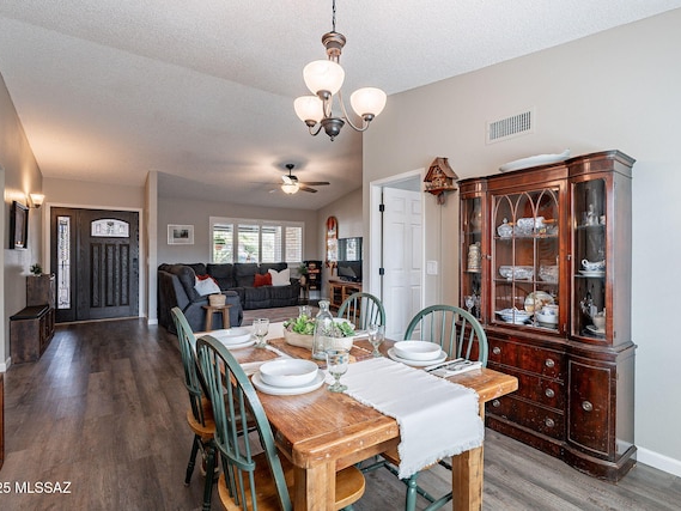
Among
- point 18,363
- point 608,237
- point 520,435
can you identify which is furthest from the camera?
point 18,363

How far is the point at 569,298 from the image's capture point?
88.2 inches

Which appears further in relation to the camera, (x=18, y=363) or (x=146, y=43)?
(x=18, y=363)

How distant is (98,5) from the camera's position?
245cm

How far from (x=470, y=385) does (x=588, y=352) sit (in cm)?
113

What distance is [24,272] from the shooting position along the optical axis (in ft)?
16.7

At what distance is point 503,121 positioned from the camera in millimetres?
2849

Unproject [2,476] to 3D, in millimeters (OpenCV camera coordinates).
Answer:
(-1864, 1225, 2074)

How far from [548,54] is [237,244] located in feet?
25.4

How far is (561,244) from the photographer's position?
2.27m

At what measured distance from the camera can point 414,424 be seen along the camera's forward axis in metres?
1.19

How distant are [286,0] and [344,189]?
6.30 meters

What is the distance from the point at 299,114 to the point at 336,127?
34 centimetres

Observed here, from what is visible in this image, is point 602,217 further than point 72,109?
No

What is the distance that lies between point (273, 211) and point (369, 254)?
233 inches

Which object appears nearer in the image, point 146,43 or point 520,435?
point 520,435

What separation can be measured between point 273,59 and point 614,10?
2348mm

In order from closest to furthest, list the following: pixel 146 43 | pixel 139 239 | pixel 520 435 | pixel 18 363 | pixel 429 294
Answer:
1. pixel 520 435
2. pixel 146 43
3. pixel 429 294
4. pixel 18 363
5. pixel 139 239

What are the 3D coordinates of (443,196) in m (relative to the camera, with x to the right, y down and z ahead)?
(0.95, -0.54, 3.34)

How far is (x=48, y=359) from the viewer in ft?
14.3

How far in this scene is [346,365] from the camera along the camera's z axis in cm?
139

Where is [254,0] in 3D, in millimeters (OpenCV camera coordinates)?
(-526, -1564, 2263)

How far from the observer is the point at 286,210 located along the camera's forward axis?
9.74 meters
